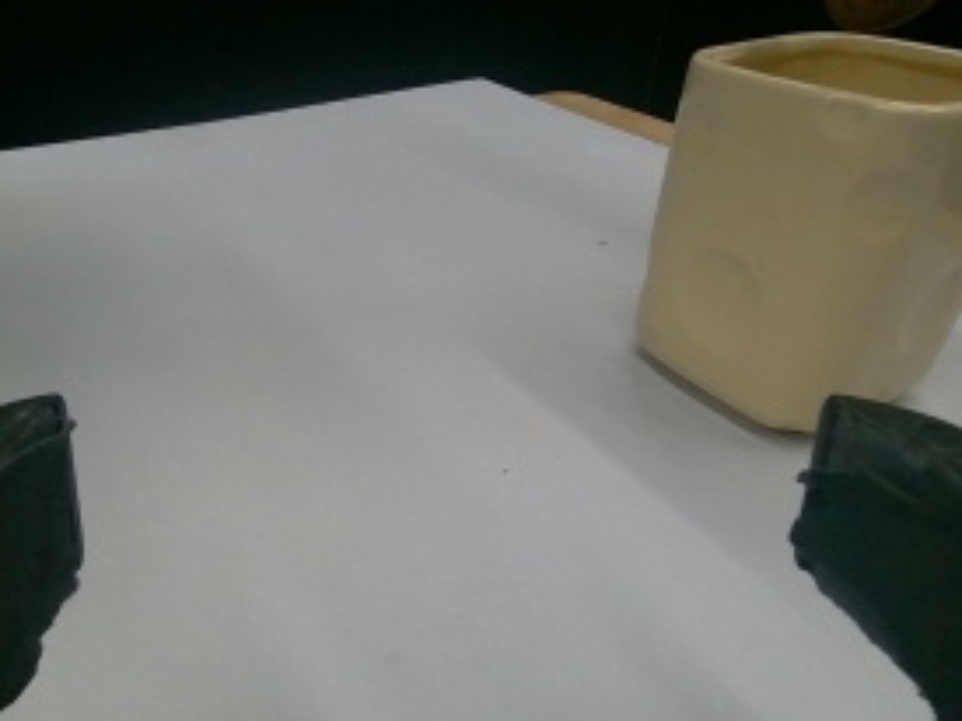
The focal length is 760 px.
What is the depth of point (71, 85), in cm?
105.6
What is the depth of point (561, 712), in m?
0.172
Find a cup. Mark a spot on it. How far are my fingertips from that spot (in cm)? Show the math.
Where the fingertips would meet: pixel (433, 415), depth: about 11.2 cm
Cup: pixel (862, 138), depth: about 19.4 cm
Forward = object depth - fingertip depth = 19.4 - 11.2 = 8.2 cm
Right of the fingertips: about 11.7 cm
Down from the fingertips: about -6.6 cm
Distance = sqrt(forward^2 + right^2 + down^2) = sqrt(8.2^2 + 11.7^2 + (-6.6)^2) = 15.7 cm
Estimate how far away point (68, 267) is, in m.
0.360
